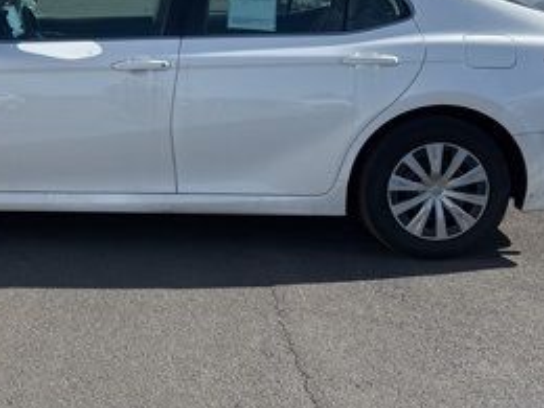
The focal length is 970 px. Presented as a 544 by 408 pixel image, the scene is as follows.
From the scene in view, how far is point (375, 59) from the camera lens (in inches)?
189

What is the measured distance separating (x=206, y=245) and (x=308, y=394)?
1.71 metres

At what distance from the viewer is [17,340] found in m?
3.82

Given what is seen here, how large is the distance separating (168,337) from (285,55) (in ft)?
5.19

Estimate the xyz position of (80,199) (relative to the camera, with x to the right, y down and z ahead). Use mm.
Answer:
(-952, -19, 4760)

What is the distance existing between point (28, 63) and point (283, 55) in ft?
4.12

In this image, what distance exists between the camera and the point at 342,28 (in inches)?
193

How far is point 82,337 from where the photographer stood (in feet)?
12.7

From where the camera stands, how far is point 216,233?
5.37 meters

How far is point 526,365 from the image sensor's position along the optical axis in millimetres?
3927

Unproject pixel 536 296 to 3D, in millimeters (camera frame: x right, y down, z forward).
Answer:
(1195, 411, 4705)

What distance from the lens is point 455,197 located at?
5021 millimetres

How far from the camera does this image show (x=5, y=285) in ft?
14.4

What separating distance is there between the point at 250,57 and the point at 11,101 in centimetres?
119

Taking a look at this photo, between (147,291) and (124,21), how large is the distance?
1.39 m

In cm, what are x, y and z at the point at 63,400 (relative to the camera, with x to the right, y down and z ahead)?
(-72, 68, 337)

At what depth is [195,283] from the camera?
457cm

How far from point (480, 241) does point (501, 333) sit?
0.99 metres
